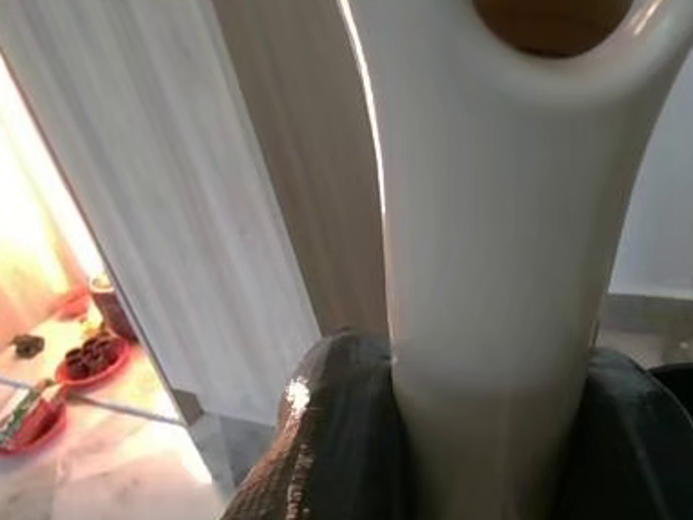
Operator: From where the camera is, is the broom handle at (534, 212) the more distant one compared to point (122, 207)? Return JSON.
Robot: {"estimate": false}
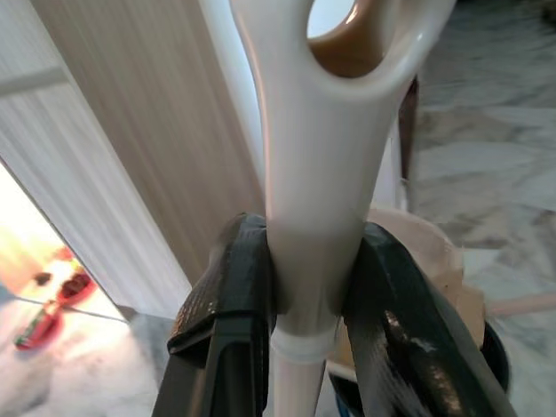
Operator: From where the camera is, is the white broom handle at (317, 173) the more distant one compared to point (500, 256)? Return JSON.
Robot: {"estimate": false}
